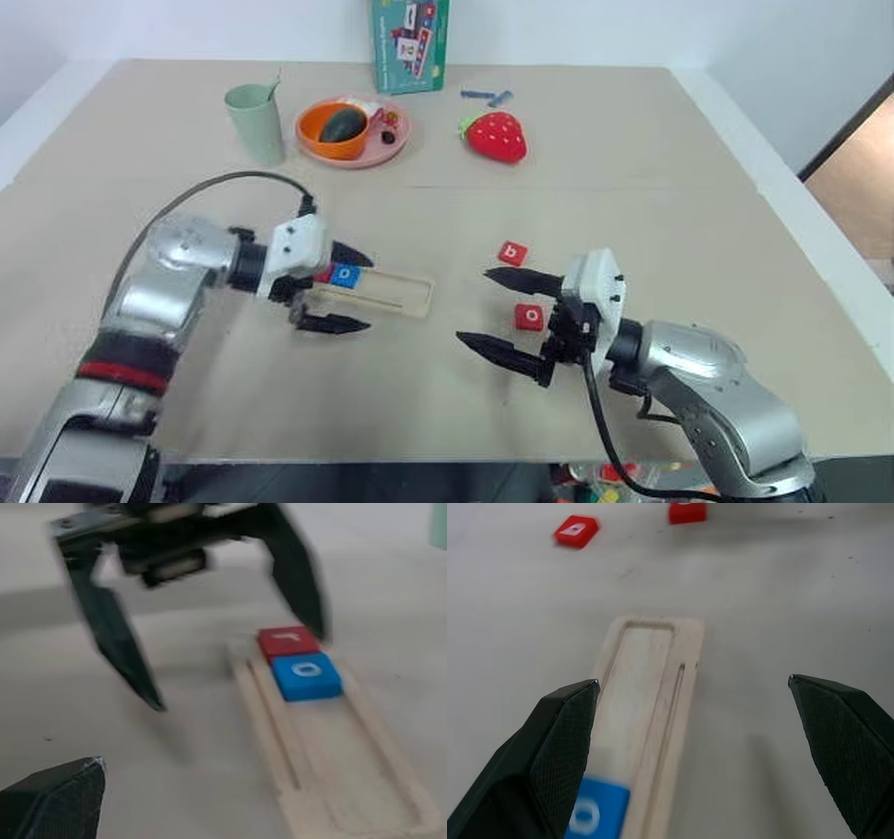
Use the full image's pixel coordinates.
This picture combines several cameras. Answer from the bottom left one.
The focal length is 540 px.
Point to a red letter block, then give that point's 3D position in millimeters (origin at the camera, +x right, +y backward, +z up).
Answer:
[290, 642], at (38, -306, 16)

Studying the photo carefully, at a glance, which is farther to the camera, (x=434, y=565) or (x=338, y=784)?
(x=434, y=565)

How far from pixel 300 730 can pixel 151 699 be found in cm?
7.3

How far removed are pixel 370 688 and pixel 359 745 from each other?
48 mm

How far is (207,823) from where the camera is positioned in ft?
0.662

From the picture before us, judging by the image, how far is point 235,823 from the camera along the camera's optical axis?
20.1cm

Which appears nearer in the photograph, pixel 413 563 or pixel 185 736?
pixel 185 736

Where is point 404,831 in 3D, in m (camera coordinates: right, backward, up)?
(0.067, -0.193, -0.060)

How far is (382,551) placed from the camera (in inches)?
17.59

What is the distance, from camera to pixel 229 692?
0.273 metres

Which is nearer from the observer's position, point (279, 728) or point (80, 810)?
point (80, 810)

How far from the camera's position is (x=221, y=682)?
280 millimetres

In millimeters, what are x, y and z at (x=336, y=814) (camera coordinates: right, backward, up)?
(43, -199, -54)

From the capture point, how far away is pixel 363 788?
0.212 meters

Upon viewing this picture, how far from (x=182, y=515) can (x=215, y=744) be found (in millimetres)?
100

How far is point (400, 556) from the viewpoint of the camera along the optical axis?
0.437 meters

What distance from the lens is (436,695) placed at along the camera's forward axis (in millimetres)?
267

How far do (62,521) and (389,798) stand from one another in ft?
0.566
